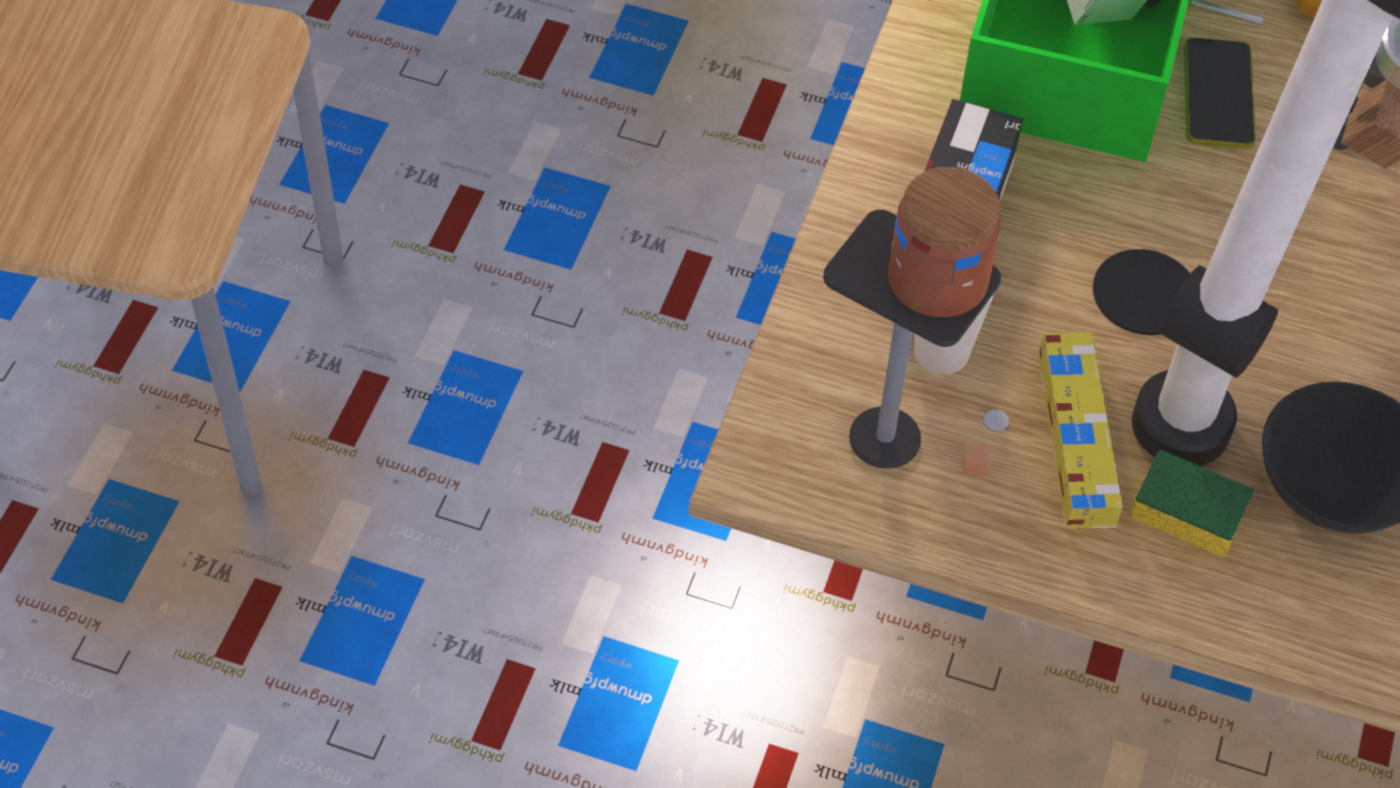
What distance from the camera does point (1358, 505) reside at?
2.149m

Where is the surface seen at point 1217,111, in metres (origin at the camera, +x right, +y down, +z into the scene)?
(0.539, -0.294, 2.413)

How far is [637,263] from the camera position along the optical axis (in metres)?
3.210

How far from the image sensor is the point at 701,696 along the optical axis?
2837 mm

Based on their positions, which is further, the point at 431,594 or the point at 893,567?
the point at 431,594

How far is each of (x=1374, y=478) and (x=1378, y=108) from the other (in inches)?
14.24

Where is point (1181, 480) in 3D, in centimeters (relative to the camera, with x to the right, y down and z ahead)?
(44.1, 7.9, 212.2)

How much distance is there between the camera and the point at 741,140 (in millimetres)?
3340

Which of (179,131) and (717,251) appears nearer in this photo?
(179,131)

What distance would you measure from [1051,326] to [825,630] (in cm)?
75.2

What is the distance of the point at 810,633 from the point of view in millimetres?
2890

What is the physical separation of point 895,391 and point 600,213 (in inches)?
48.31

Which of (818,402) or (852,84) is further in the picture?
(852,84)

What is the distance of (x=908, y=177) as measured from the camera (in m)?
2.362

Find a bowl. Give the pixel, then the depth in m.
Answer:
[1336, 456], 2.179 m

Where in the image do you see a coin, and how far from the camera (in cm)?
(996, 420), 219.5 cm

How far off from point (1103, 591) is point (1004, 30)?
685 mm

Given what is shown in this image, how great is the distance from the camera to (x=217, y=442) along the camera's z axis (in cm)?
302.7

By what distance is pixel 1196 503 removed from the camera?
2109mm
